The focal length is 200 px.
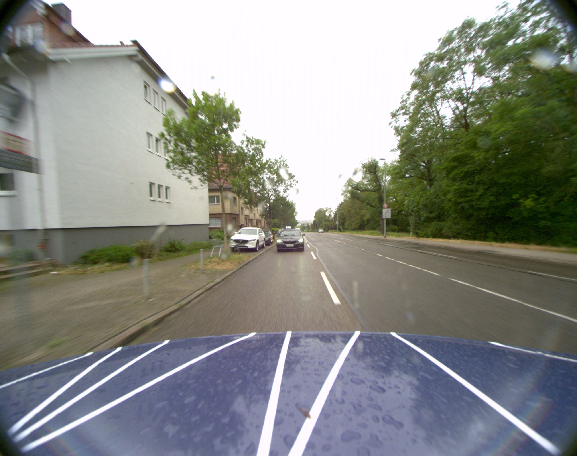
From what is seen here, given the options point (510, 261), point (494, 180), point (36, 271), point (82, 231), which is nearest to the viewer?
point (36, 271)

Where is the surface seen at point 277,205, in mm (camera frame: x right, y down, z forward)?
(-1476, -3007, 24641)

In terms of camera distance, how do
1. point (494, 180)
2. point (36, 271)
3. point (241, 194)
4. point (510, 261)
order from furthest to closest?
point (241, 194) > point (494, 180) > point (510, 261) > point (36, 271)

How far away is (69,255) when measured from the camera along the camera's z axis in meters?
7.17

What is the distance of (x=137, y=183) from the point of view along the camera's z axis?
10251mm

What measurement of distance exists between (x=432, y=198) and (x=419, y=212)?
295 cm

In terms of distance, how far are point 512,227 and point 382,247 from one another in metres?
10.7

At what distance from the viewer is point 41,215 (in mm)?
6816

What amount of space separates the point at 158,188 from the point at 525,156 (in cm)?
2773

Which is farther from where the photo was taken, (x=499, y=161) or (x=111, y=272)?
(x=499, y=161)

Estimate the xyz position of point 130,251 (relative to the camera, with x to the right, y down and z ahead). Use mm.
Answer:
(-7016, 940, 8940)

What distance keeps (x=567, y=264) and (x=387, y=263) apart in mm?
7021

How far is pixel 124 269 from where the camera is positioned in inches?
308

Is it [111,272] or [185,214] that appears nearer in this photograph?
[111,272]

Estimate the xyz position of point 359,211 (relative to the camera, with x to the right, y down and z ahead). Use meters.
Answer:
(20.04, -5.26, 58.27)

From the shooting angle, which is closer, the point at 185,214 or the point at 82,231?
the point at 82,231

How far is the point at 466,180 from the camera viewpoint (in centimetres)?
1596

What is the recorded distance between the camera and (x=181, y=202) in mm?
14191

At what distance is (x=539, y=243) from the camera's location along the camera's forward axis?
1454 cm

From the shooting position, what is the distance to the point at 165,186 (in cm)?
1249

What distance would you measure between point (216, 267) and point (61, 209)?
5.49 meters

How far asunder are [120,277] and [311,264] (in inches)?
282

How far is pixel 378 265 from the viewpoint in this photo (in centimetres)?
860
